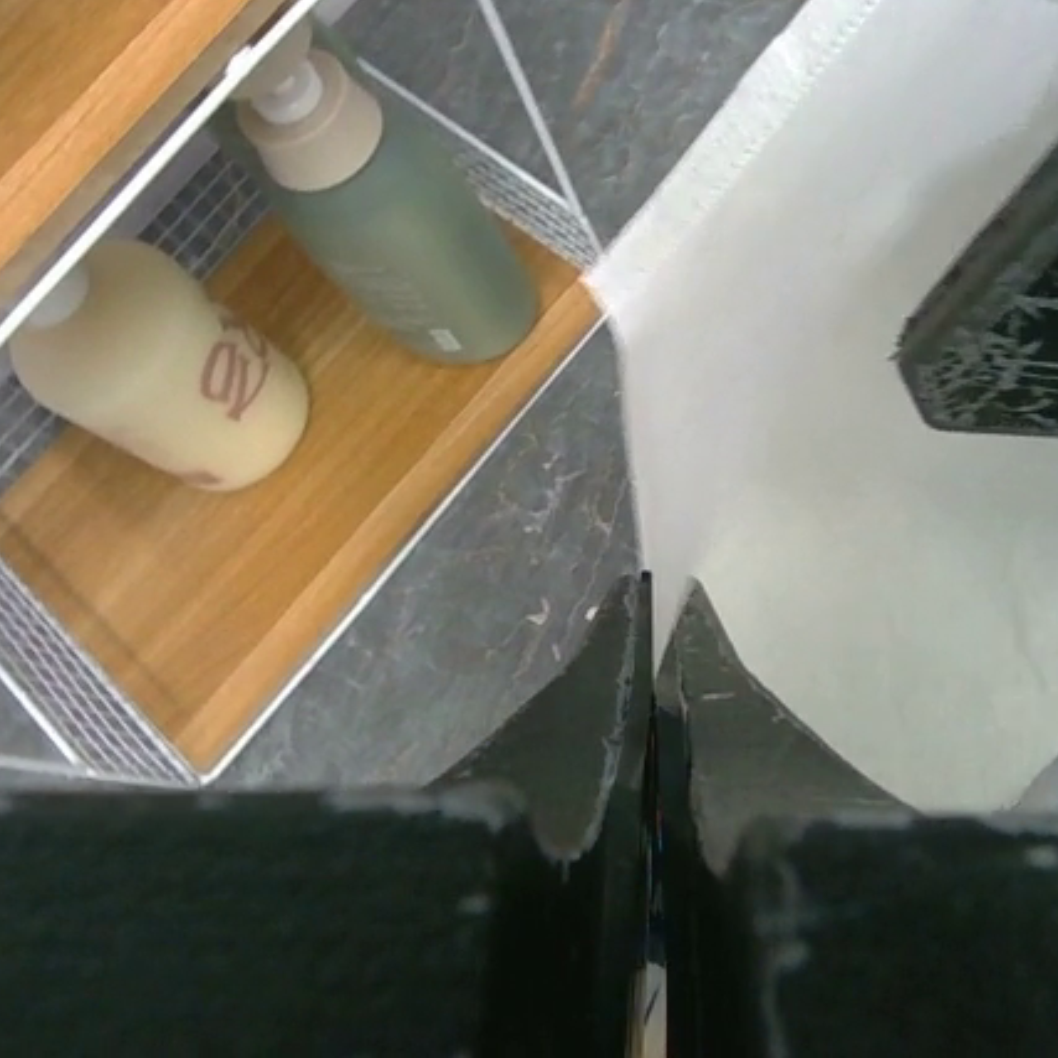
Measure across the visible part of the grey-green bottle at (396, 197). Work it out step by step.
True size: about 6.7 cm
Endpoints: (319, 263), (447, 154)
Size in the image = sqrt((447 - 319)^2 + (263 - 154)^2) = 168 px
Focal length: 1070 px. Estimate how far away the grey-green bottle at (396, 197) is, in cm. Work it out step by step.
Depth = focal length * true size / size in the image = 1070 * 6.7 / 168 = 42.7 cm
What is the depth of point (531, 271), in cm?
52.3
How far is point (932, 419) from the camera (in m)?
0.119
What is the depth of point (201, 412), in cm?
45.0
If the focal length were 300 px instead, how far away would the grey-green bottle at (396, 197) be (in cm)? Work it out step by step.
Depth = focal length * true size / size in the image = 300 * 6.7 / 168 = 12.0 cm
